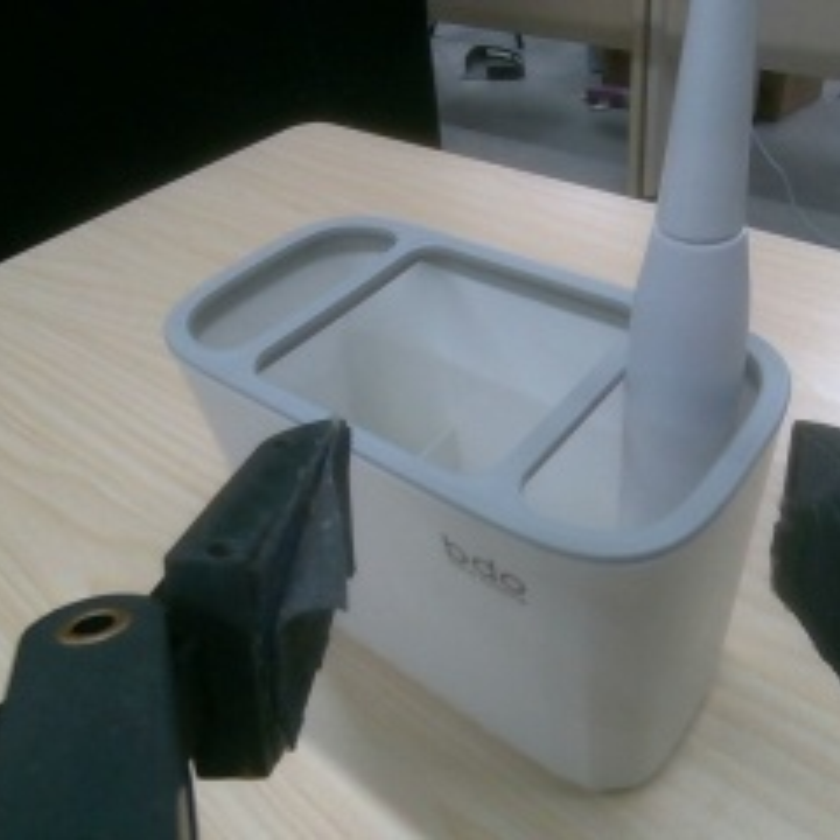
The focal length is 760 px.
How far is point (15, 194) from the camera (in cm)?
82.5
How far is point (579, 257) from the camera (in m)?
0.41
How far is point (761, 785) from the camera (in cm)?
20.7
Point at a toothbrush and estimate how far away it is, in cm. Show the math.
Pixel: (691, 306)
Opposite edges: (646, 258), (747, 267)
Apparent size = sqrt((747 - 646)^2 + (267 - 258)^2) = 101 px
True size: about 1.8 cm
Distance from the camera = focal length * true size / apparent size = 760 * 1.8 / 101 = 13.5 cm
